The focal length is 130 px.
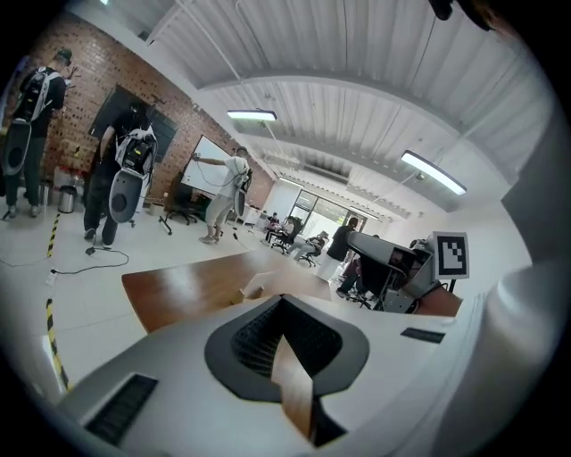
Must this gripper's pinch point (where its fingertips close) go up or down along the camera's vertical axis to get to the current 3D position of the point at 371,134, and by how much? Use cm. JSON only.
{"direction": "up", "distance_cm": 162.5}

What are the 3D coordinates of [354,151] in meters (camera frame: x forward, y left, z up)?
(2.527, -1.562, 1.606)

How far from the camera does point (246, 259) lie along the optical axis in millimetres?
759

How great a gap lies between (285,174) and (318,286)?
5298mm

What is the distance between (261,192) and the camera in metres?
5.942

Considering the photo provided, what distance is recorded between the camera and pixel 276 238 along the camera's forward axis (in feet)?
14.988

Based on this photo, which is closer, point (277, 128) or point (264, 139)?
point (277, 128)

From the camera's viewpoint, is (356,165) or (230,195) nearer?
(230,195)

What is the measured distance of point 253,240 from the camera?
3.970 metres

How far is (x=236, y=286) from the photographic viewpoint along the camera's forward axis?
487 millimetres

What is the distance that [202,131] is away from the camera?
2543 millimetres

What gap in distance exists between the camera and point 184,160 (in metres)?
2.484

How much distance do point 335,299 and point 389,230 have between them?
4129mm

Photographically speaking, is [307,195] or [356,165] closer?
[356,165]

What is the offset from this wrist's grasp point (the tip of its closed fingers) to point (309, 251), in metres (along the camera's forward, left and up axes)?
(3.560, -0.720, -0.682)

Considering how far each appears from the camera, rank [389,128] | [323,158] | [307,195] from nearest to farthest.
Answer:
[389,128] < [323,158] < [307,195]

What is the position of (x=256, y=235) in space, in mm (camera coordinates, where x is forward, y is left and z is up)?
(4675, 928, -364)

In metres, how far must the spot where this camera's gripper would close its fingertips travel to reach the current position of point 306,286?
0.748

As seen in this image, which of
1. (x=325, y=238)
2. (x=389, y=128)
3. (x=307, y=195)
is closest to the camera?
(x=389, y=128)

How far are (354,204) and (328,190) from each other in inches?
47.70

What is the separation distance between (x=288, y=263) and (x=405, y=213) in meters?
5.085

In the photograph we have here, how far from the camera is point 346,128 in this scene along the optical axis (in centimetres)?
203.0

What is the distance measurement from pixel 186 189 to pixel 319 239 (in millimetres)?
3863

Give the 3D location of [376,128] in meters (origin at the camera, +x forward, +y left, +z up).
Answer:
(1.655, -1.529, 1.562)

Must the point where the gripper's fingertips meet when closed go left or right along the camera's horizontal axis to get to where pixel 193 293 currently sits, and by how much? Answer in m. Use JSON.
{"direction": "left", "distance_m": 0.278}

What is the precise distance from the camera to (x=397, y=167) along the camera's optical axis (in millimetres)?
2195

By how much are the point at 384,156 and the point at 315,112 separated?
1591 millimetres
